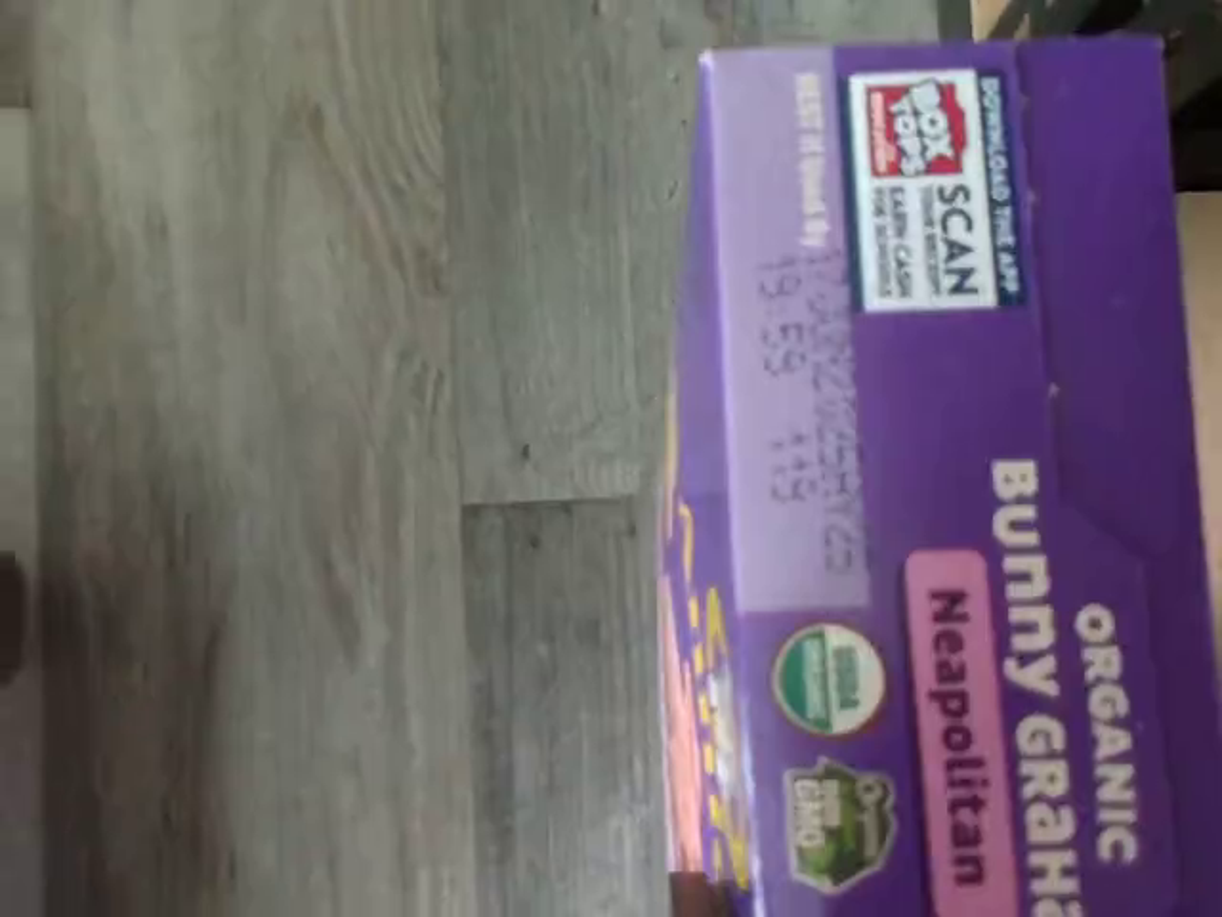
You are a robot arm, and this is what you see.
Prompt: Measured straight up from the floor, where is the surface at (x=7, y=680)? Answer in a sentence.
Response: It's 1.6 cm up.

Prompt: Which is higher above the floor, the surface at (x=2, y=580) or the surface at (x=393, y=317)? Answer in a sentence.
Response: The surface at (x=2, y=580) is higher.

